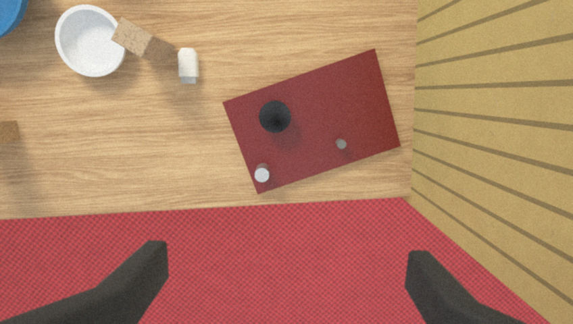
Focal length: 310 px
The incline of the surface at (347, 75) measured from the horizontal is 0 deg.
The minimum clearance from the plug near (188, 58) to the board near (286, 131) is 3 centimetres.
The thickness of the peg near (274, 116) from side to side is 3 centimetres.
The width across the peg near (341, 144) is 1 centimetre.
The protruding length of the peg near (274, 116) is 2 centimetres.
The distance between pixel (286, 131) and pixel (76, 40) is 25 centimetres.
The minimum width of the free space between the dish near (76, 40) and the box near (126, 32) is 1 centimetre.
